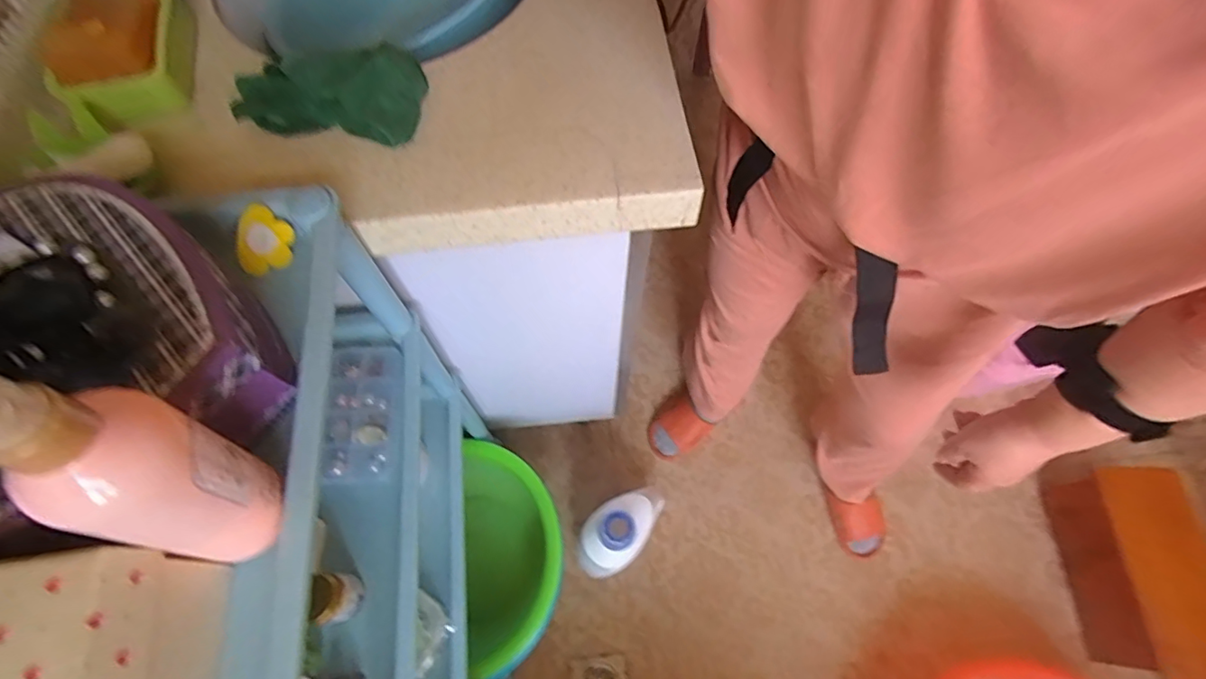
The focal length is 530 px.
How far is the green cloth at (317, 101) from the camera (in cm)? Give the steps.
Edge pixels: (235, 78), (424, 98)
Physical size ≈ 15.9 cm
Apparent size = √((424 - 235)² + (98 - 78)²) = 190 px
Distance from the camera = focal length · physical size / apparent size = 530 · 15.9 / 190 = 44.4 cm
